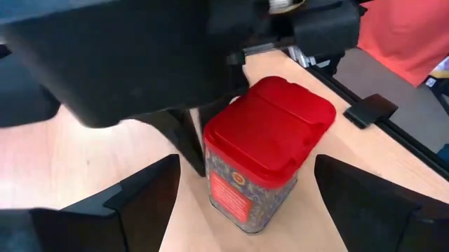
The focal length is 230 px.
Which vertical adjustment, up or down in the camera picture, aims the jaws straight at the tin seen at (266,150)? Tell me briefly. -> Needs to go up.
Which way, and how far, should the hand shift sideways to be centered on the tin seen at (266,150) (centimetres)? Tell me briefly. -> Roughly 0.7 cm right.
